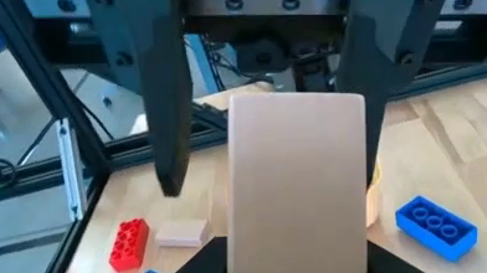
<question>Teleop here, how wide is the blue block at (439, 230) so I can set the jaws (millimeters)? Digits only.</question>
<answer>38</answer>
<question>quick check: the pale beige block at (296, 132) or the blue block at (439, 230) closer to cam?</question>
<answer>pale beige block</answer>
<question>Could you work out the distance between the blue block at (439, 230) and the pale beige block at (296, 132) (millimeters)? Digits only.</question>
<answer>317</answer>
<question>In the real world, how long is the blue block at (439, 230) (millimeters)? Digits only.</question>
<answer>67</answer>
